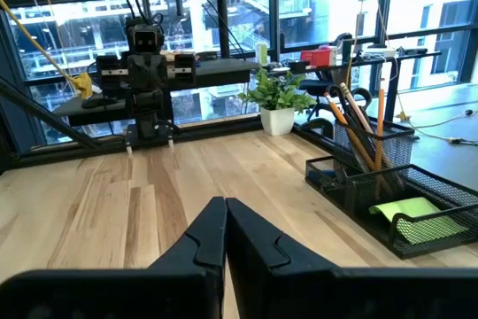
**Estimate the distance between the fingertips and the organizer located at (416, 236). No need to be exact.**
12 in

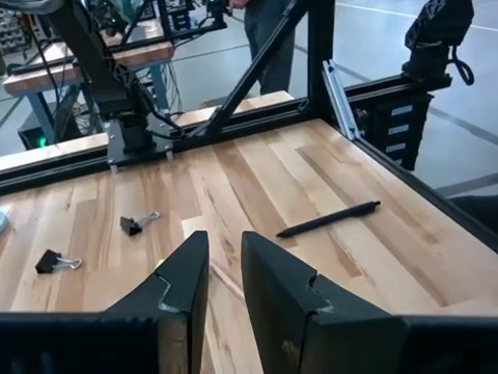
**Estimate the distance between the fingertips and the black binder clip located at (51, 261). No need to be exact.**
16 in

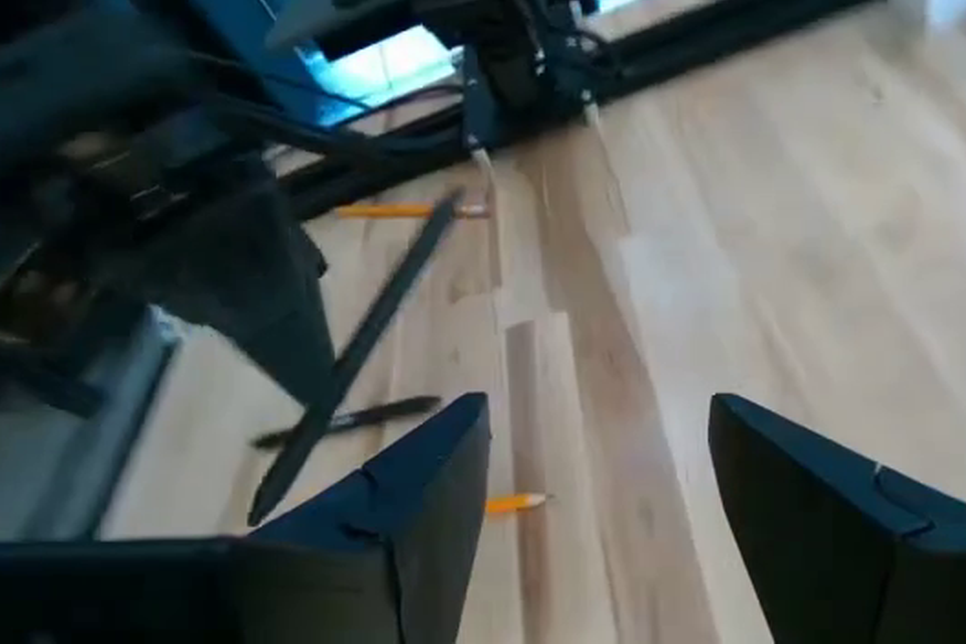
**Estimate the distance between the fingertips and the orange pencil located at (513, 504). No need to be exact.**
9 in

